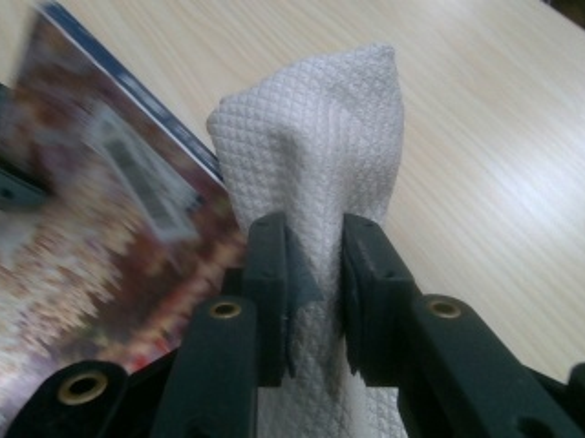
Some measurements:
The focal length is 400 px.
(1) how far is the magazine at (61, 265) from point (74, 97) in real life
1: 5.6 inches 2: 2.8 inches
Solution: 2
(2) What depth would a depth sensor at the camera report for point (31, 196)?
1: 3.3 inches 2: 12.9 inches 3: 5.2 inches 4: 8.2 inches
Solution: 3
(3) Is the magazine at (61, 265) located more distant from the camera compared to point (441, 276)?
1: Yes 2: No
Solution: 2
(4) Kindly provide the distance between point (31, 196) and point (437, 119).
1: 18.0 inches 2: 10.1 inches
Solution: 2
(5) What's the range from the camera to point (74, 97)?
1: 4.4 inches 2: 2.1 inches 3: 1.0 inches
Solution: 1
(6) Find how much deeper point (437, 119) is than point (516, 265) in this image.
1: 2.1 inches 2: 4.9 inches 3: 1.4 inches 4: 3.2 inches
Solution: 1
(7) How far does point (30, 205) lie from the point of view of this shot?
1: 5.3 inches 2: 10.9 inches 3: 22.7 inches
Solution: 1
